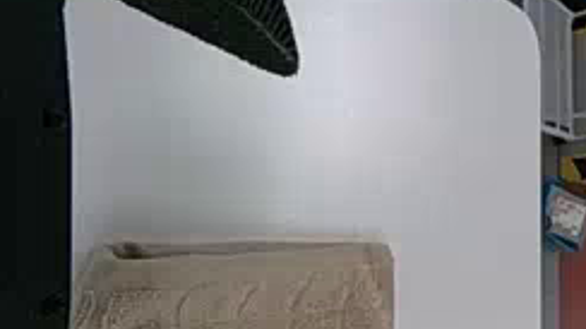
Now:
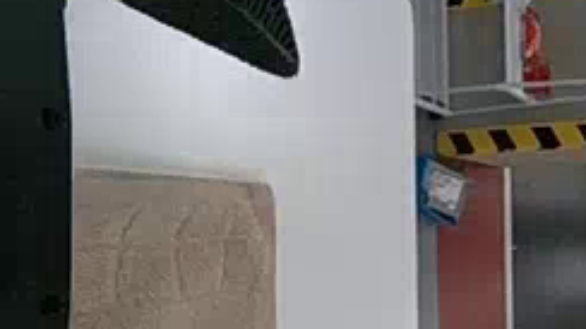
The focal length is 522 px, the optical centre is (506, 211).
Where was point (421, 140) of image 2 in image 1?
[545, 166]
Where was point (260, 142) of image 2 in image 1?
[380, 200]
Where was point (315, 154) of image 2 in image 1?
[436, 208]
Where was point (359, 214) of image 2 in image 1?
[479, 268]
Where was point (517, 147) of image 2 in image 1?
out of view
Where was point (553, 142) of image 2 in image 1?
out of view
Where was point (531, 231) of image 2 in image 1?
out of view
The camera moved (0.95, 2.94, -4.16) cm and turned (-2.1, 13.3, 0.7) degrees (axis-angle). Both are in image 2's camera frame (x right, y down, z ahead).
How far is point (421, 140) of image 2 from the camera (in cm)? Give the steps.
Same point in image 1: (545, 166)
Lens distortion: small
Corrected for the turn = (545, 166) rotated by (2.1, -13.3, -0.7) degrees = (422, 146)
Shift in y = 146 - 140 = 6 px, too small to triangulate
Depth ~ 215.8 cm
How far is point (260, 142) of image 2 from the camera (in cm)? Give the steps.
Same point in image 1: (380, 200)
Lens distortion: small
Corrected for the turn = (380, 200) rotated by (2.1, -13.3, -0.7) degrees = (241, 181)
Shift in y = 181 - 142 = 39 px
Pixels from centre = 181 - 211 = -30 px
Depth = (focal length * move down - pixels from centre * move ahead) / shift = (522 * 2.94 - (-30) * (-4.16)) / 39 = (1534.68 - 124.8) / 39 = 1409.88 / 39 = 36.2 cm
